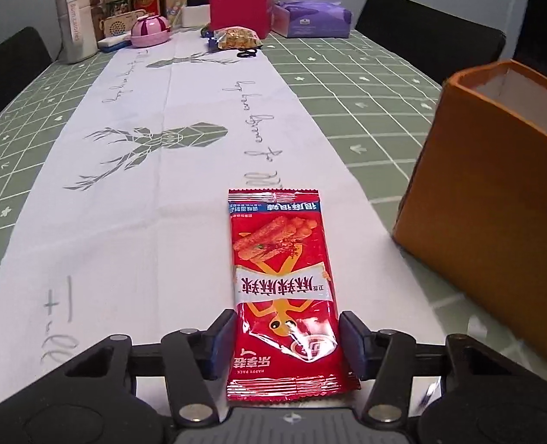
Need the closer of the white table runner seen at [126, 230] and the open orange box seen at [506, 222] to the camera.

The open orange box.

What distance is there between the white table runner seen at [126, 230] and the pink box seen at [241, 8]?

54.8 cm.

So is the pink box seen at [241, 8] further from the camera than 30 cm, would you say? (yes/no)

Yes.

